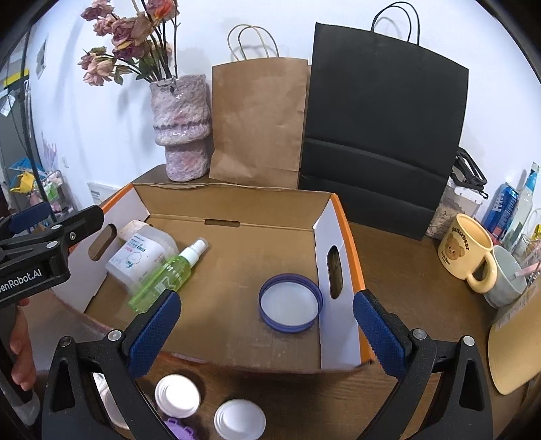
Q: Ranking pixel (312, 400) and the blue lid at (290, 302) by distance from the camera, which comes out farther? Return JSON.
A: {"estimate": "blue lid at (290, 302)"}
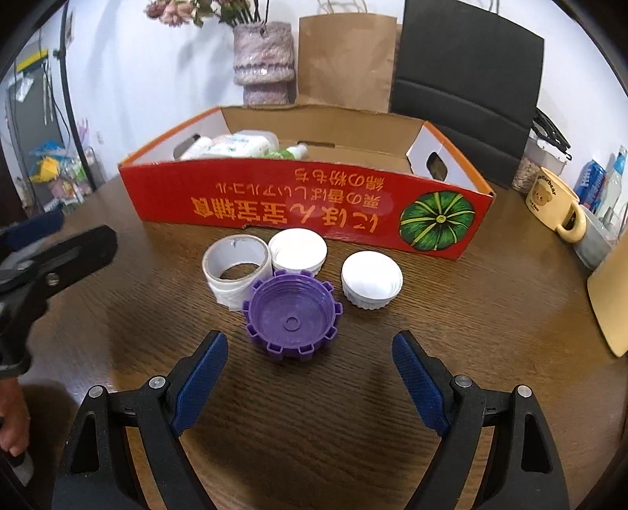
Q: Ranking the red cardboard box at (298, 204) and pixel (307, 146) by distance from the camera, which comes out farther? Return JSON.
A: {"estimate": "pixel (307, 146)"}
